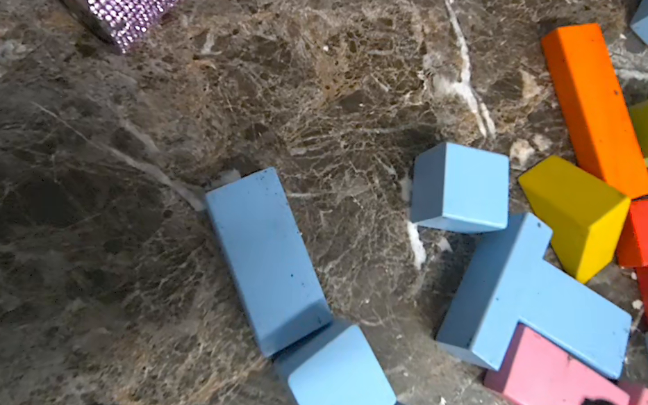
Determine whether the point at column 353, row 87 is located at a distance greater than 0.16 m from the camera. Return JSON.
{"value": true}

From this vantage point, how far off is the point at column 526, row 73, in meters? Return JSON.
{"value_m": 0.239}

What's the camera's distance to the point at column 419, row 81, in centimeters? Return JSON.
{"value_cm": 22.1}

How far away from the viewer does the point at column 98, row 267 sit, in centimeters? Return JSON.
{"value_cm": 17.6}

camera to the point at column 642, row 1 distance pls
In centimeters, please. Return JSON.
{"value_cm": 26.4}

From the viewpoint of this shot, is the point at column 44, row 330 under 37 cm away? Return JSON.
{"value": true}

